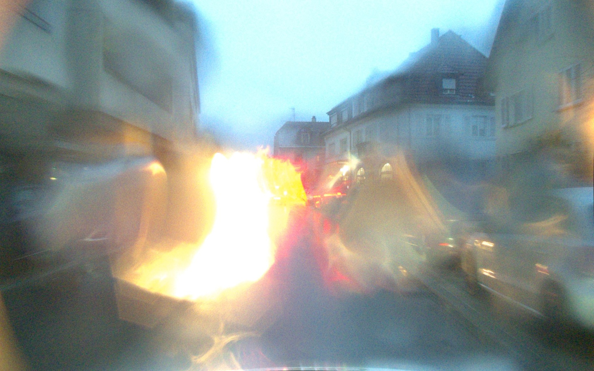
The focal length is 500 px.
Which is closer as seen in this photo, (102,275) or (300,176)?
(102,275)

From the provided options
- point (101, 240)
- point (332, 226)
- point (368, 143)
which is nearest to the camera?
point (101, 240)

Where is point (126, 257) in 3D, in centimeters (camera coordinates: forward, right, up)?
(1300, -455, -186)

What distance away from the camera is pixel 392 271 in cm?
906

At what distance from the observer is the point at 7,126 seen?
533 inches

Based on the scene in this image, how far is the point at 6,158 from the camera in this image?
1307cm

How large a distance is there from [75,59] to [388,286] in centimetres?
1263

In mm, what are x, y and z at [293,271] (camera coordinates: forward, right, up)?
(8974, -147, -1531)

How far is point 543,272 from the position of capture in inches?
189

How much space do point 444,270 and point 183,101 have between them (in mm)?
25186

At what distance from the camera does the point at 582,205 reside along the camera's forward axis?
4.46 metres

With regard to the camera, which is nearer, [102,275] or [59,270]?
[59,270]

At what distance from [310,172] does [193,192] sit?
16515 millimetres

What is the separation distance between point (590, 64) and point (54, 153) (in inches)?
677

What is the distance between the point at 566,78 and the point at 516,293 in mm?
14382

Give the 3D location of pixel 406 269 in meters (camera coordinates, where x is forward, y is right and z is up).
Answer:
(9.19, 1.92, -1.53)

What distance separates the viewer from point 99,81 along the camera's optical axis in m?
15.6

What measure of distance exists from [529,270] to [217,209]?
38473mm

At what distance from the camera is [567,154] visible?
13.9 metres

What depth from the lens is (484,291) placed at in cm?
676

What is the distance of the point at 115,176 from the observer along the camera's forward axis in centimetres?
2194

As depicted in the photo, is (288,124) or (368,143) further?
(288,124)

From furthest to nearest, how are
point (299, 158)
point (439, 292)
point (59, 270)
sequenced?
point (299, 158) → point (59, 270) → point (439, 292)
